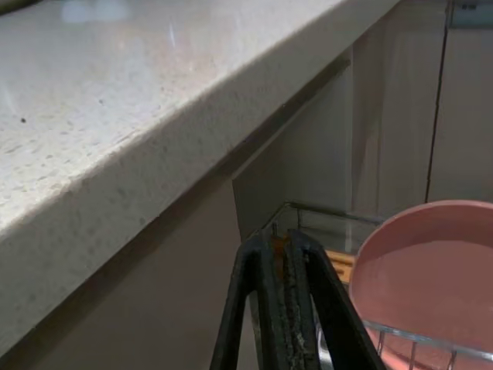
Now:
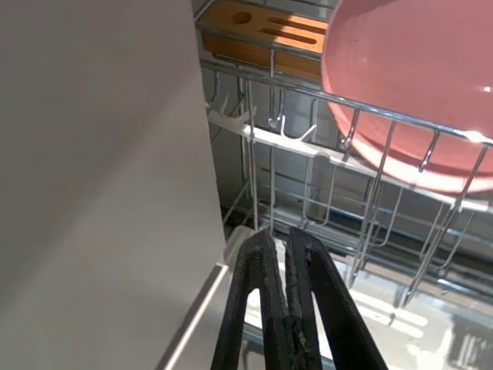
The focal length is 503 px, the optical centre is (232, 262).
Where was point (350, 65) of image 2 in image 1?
[373, 295]
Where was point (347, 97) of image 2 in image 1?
[373, 321]
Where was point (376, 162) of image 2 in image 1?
out of view
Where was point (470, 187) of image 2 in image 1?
out of view
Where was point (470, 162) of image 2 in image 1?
out of view
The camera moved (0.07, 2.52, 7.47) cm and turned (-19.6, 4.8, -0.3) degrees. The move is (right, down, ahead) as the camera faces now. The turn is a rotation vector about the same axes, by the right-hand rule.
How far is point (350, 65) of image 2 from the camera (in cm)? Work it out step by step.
Same point in image 1: (373, 295)
Lens distortion: small
Corrected for the turn = (373, 295) rotated by (19.6, -4.8, 0.3) degrees = (333, 121)
Shift in y = 121 - 65 = 56 px
Pixels from centre = 121 - 262 = -141 px
Depth = (focal length * move down - pixels from centre * move ahead) / shift = (503 * 2.52 - (-141) * 7.47) / 56 = (1267.56 - (-1053.27)) / 56 = 2320.83 / 56 = 41.4 cm
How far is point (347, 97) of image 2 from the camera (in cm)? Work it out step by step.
Same point in image 1: (373, 321)
Lens distortion: small
Corrected for the turn = (373, 321) rotated by (19.6, -4.8, 0.3) degrees = (330, 148)
Shift in y = 148 - 97 = 51 px
Pixels from centre = 148 - 262 = -114 px
Depth = (focal length * move down - pixels from centre * move ahead) / shift = (503 * 2.52 - (-114) * 7.47) / 51 = (1267.56 - (-851.58)) / 51 = 2119.14 / 51 = 41.6 cm
